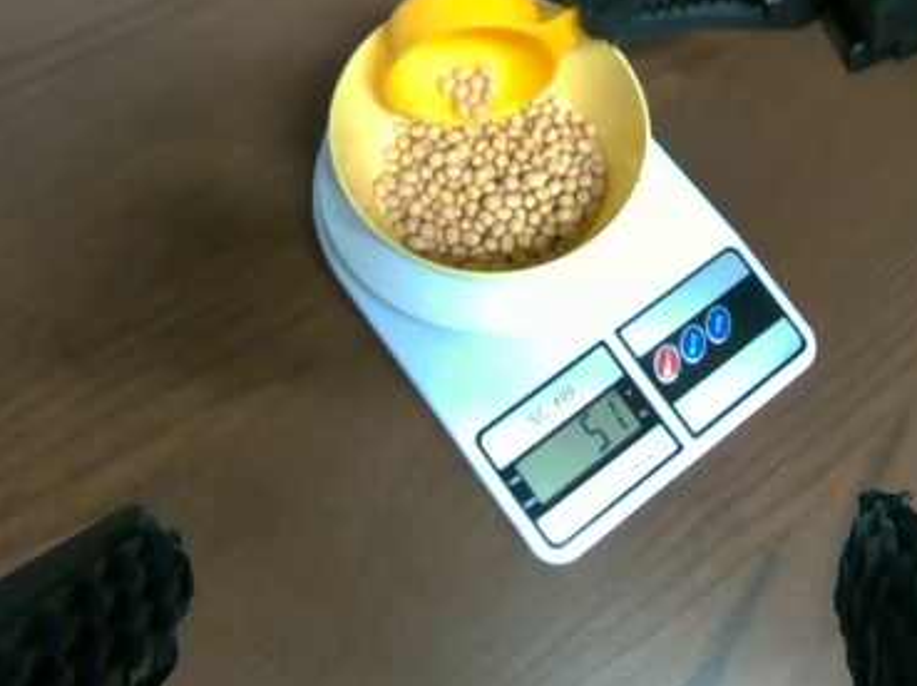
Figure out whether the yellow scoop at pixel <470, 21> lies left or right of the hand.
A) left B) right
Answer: A
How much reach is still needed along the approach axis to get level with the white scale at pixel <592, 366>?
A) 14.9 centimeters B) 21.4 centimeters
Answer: B
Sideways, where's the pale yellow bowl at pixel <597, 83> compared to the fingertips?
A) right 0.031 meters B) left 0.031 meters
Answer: A
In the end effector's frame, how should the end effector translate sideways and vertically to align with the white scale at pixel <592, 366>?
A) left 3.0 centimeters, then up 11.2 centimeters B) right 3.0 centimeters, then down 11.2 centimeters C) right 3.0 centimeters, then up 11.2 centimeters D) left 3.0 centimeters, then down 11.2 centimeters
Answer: B
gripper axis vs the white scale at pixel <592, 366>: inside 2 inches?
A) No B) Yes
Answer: A
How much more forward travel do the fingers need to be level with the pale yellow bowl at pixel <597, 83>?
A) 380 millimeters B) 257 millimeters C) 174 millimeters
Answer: B
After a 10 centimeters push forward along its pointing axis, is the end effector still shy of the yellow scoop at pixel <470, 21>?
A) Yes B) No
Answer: A
